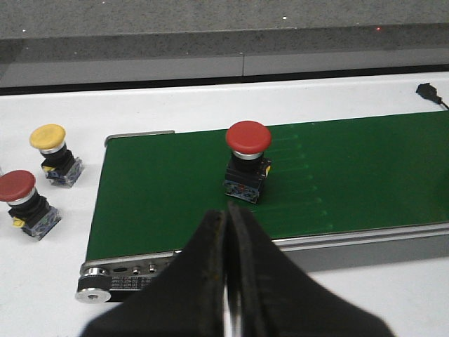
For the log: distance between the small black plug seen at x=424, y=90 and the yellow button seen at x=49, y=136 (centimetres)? Estimated: 54.2 cm.
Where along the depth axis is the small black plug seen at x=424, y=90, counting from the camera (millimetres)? Approximately 548 mm.
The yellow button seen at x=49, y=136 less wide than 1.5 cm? No.
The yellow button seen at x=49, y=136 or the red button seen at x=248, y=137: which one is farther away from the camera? The yellow button is more distant.
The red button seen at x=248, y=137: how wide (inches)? About 1.5 in across.
